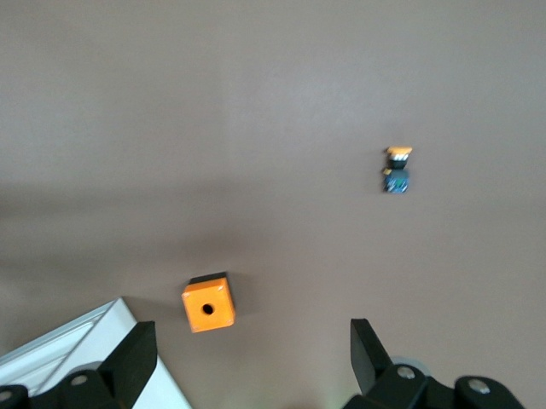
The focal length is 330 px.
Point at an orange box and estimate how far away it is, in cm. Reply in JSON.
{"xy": [207, 300], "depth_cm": 57.0}
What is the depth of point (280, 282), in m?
0.631
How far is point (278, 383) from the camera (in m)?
0.676
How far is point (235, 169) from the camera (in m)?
0.587
